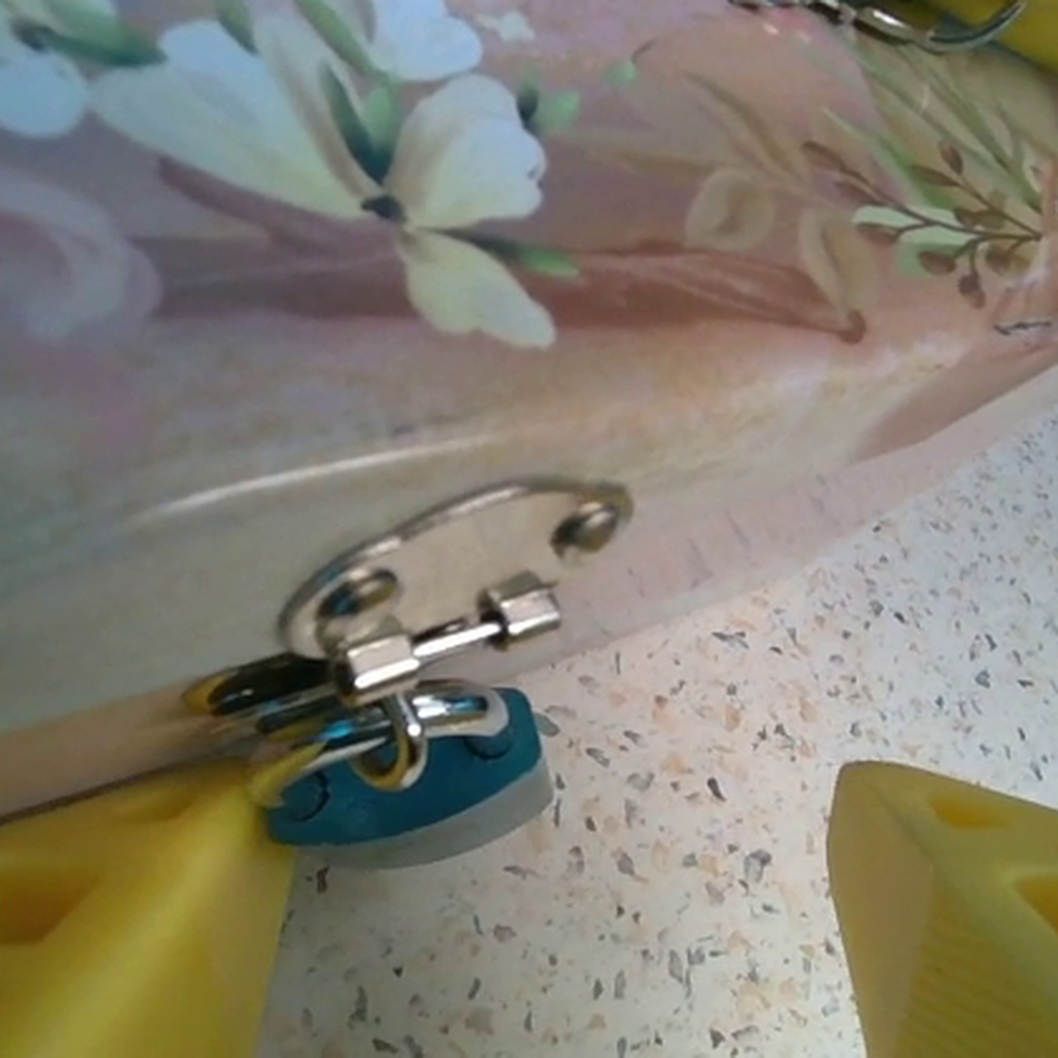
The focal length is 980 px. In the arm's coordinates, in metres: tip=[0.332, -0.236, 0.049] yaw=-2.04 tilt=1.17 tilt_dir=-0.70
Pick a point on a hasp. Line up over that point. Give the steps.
Hasp: pixel (459, 631)
Going straight down, the gripper lands at: (417, 891)
Gap right in the image ~ -0.020 m (measured in the arm's xy plane; from this camera angle, the point appears right of the landing spot)
Gap up in the image ~ 0.006 m
Image right, in the arm's axes = (cos(yaw), sin(yaw)) = (cos(-2.04), sin(-2.04)) = (-0.452, -0.892)
Image up, in the arm's axes = (-sin(yaw), cos(yaw)) = (0.892, -0.452)
Move = gap right * image right + gap up * image up = -0.020 * (-0.452, -0.892) + 0.006 * (0.892, -0.452) = (0.014, 0.015) m
Target = tip + move = (0.332, -0.236) + (0.014, 0.015) = (0.346, -0.221) m
Distance to move = sqrt(0.014**2 + 0.015**2) = 0.021 m
Lined up to begin with (within 0.02 m)? 0.021 >= 0.02, so no
